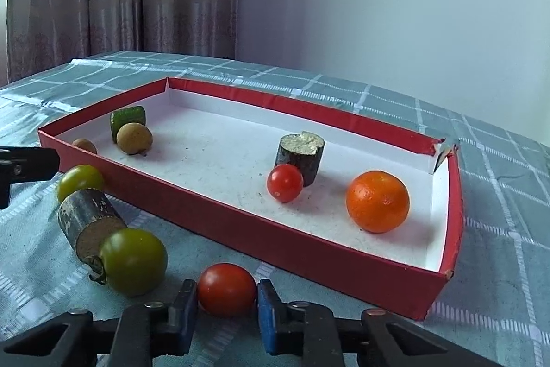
Operator: Passing an item from the spot of the red tomato at [226, 288] to the spot of the orange at [378, 200], which image direction does it move: right or left?
Robot: right
Operator: If the camera pans left, does the orange at [378, 200] leave the frame later or earlier than whatever is at the centre right now?
Robot: earlier
Operator: If the wrist turned the camera toward the green tomato at [133, 257], would it be turning right or left?
Robot: left
Operator: If the box drawn around the green tomato at [133, 257] is expanded until it covers the red tomato at [226, 288] too, which vertical edge of the box stays where it was, the left or right one?
Robot: left
